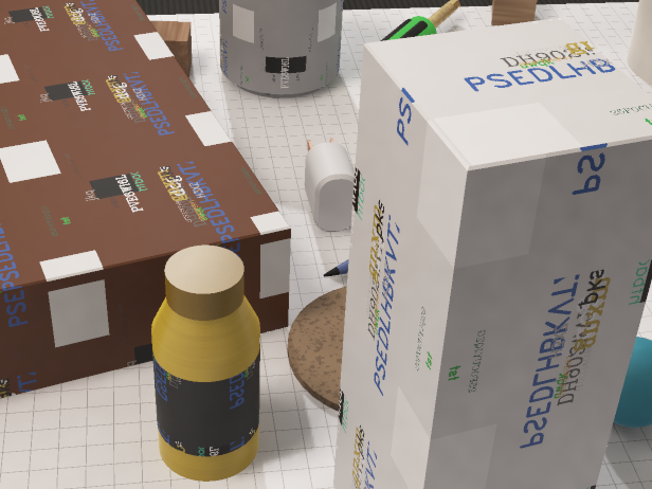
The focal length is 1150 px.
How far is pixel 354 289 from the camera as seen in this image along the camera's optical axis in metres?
0.41

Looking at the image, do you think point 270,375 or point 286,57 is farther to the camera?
point 286,57

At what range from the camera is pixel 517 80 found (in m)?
0.34

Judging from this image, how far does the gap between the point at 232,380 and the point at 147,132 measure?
0.589 feet

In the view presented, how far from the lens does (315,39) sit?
2.335 feet

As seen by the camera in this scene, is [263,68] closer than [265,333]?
No

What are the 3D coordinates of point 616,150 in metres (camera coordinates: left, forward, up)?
(-0.080, 0.317, 0.026)

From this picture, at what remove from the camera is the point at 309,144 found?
2.103 ft

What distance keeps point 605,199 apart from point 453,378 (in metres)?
0.07

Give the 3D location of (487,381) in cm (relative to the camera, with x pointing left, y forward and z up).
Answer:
(-5.0, 35.5, -4.2)

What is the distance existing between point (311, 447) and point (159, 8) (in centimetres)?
220.3

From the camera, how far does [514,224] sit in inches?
12.59

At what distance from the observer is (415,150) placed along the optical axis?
333 mm

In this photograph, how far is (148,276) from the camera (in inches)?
19.86

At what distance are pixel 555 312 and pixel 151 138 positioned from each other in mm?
287

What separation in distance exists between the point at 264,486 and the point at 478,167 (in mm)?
221

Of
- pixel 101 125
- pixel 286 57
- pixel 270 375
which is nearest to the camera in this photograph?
pixel 270 375

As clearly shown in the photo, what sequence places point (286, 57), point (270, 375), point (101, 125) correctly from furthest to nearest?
point (286, 57), point (101, 125), point (270, 375)

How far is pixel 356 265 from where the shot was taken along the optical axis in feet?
1.31

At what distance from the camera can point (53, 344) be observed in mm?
504

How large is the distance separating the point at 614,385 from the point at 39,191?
285 mm

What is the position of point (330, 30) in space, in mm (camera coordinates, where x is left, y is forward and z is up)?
(-3, 717, 133)
